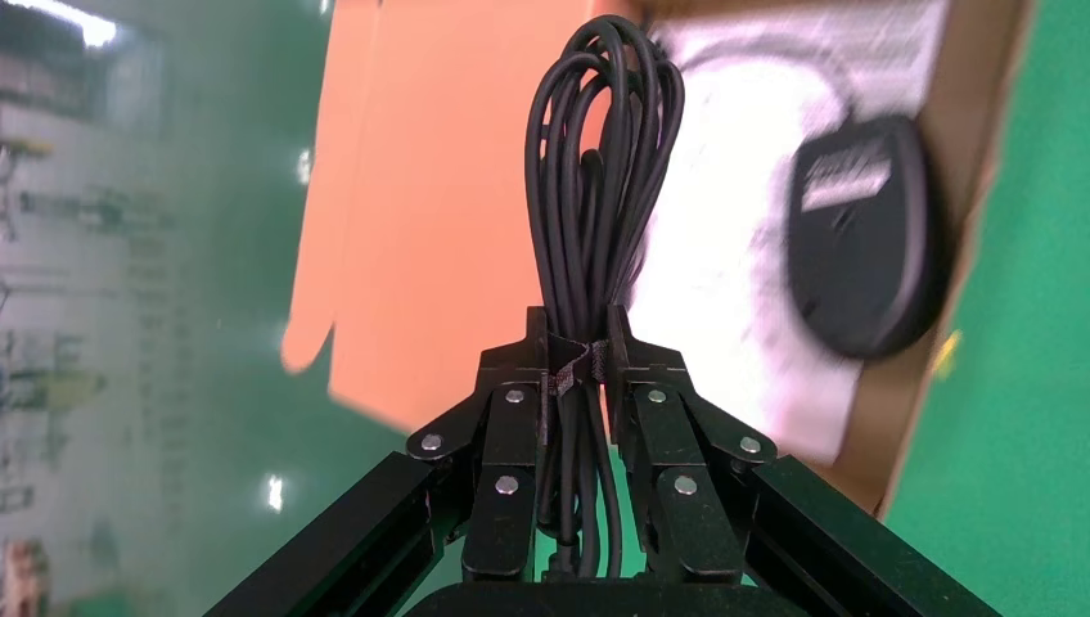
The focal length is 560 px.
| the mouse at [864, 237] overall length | 10.3 centimeters |
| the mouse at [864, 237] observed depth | 22.5 centimeters |
